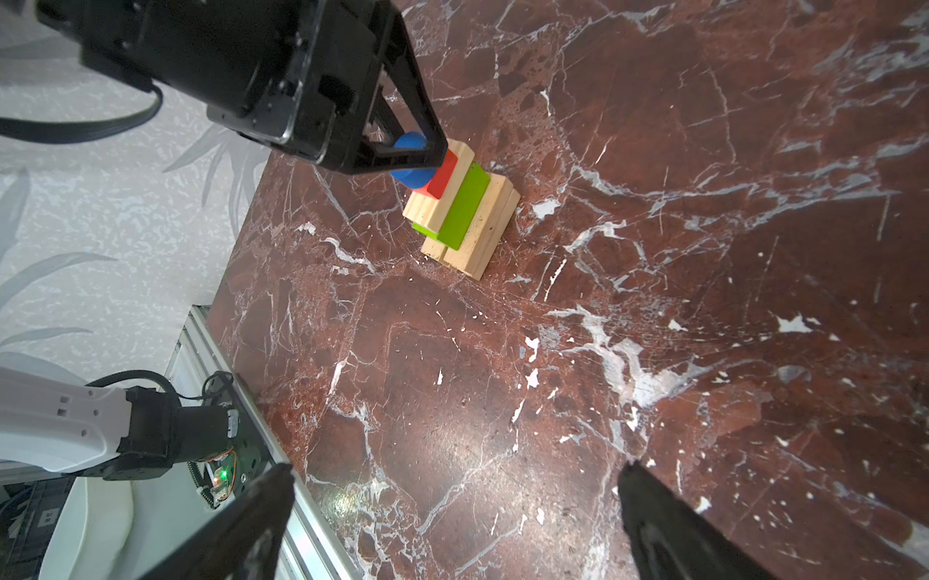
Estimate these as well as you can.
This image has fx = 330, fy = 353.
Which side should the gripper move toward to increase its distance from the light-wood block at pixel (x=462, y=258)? left
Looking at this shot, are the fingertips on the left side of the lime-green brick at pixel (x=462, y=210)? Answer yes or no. yes
